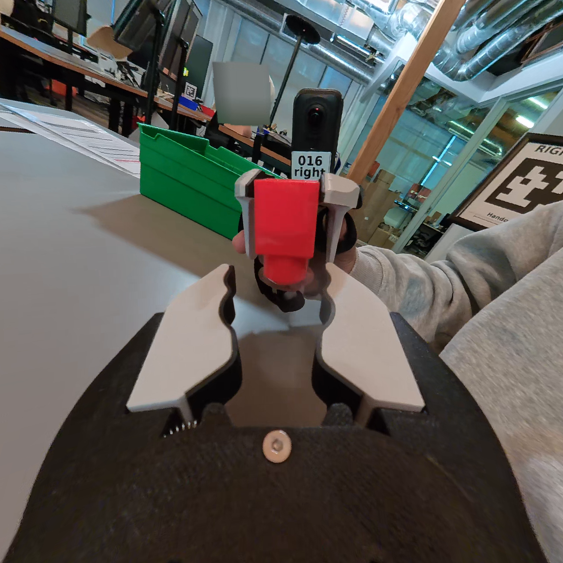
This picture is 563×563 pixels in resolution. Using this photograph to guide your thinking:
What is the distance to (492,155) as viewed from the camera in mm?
3947

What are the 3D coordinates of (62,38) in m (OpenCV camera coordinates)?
(-2.680, -2.976, 2.956)

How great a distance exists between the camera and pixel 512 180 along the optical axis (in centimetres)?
70.5

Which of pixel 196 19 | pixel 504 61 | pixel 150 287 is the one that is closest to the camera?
pixel 150 287

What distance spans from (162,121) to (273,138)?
1958mm

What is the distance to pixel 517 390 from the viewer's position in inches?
8.52

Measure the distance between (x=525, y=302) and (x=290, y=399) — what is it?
24.7 cm

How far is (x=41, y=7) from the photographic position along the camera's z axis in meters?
3.034

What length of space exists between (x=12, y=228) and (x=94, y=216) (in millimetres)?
81

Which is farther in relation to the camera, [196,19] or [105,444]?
[196,19]

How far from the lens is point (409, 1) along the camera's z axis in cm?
293.1

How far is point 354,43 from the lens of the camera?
13.885 ft

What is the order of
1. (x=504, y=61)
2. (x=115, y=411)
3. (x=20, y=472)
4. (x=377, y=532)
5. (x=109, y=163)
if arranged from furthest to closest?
(x=504, y=61)
(x=109, y=163)
(x=20, y=472)
(x=115, y=411)
(x=377, y=532)

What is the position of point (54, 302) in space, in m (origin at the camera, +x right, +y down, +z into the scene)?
(-0.171, 0.016, 0.181)

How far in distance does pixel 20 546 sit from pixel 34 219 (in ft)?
1.018

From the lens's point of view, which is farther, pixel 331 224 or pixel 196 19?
pixel 196 19

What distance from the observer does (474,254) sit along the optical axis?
0.335 m

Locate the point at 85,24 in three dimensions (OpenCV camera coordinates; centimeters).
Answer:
(-188.7, -247.2, 232.4)

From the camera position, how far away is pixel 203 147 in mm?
525

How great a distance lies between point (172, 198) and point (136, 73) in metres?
3.408

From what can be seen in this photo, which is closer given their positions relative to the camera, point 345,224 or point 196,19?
point 345,224

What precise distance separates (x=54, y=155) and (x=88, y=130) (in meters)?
0.246

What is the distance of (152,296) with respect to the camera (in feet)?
0.746
